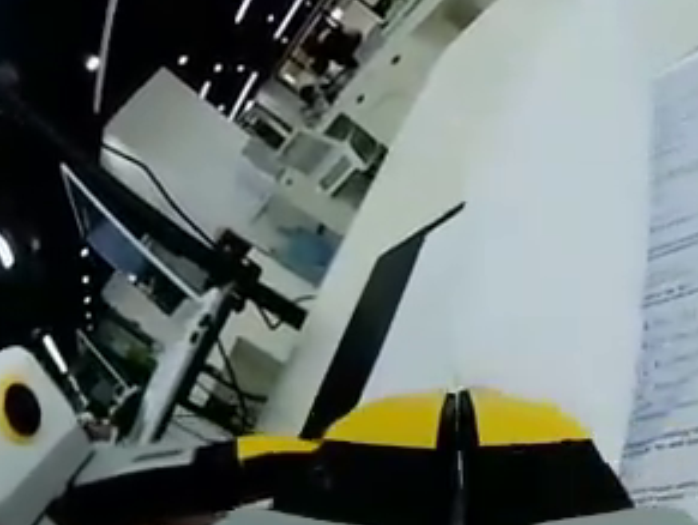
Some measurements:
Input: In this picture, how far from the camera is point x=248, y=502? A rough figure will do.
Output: 22 centimeters
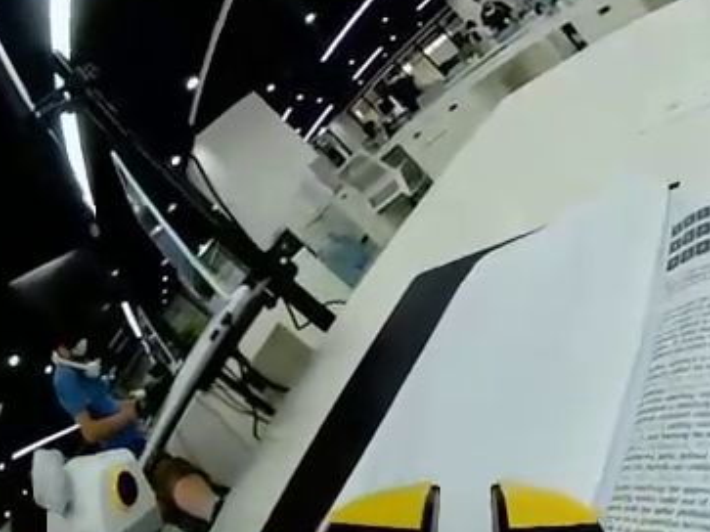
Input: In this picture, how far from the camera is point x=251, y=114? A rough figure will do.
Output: 474 centimeters
